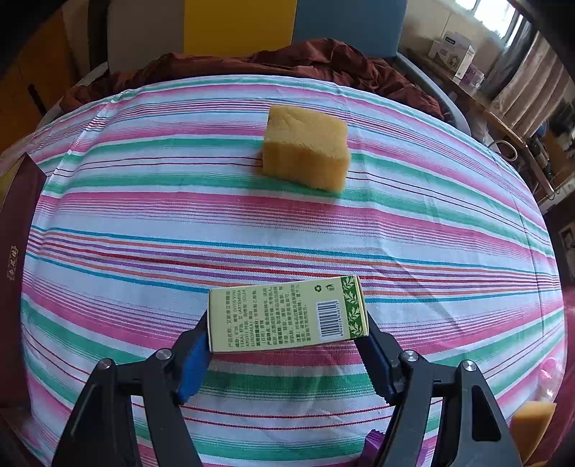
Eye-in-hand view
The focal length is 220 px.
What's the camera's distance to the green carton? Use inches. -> 3.6 in.
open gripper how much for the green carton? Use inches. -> Maybe 1.1 in.
